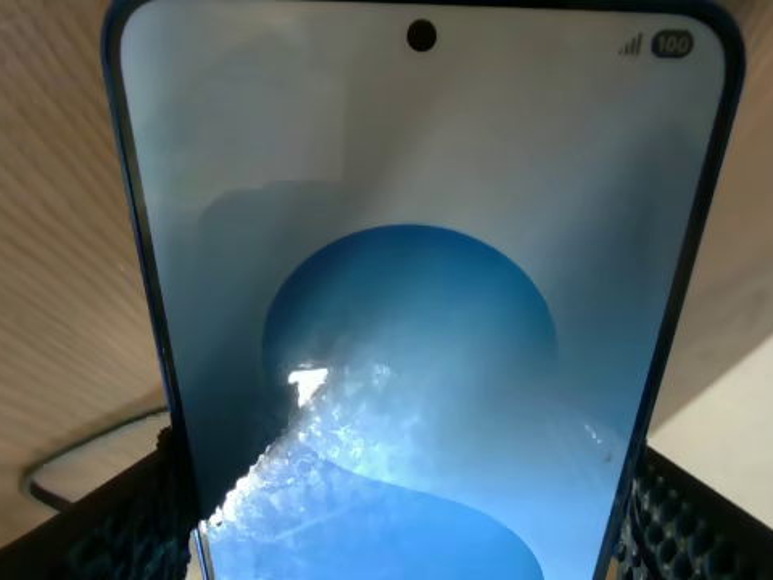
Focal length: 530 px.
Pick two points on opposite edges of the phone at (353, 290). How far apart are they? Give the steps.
Real span ≈ 7.8 cm
Opposite edges: (147, 290), (685, 290)
Span in the image = 685 - 147 = 538 px
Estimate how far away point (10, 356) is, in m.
0.161
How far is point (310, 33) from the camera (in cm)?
6.2
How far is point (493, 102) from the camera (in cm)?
6.5
